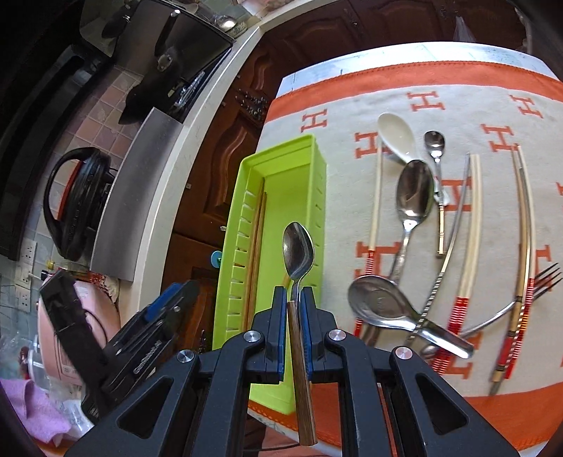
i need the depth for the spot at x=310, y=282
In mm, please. 203mm
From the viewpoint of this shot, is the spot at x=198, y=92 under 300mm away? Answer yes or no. no
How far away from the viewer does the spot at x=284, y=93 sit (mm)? 384mm
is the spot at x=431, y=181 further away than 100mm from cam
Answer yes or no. yes
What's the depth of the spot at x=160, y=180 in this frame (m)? 0.352m
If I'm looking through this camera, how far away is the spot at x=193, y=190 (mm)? 390mm
